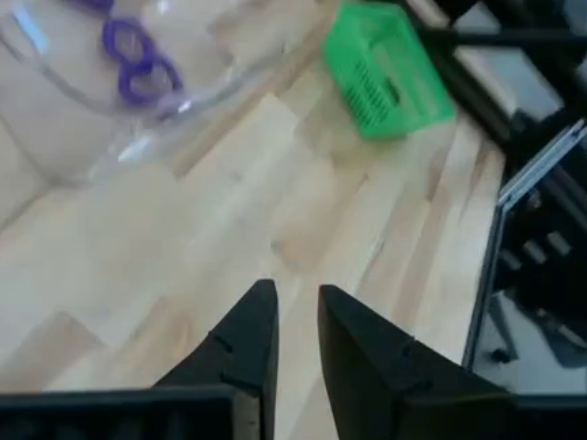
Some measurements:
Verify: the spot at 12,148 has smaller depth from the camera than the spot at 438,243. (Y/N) Y
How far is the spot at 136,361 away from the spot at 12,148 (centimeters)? 16.1 cm
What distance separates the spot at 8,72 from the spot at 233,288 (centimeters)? 22.1 cm
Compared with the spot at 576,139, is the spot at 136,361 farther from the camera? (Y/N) N
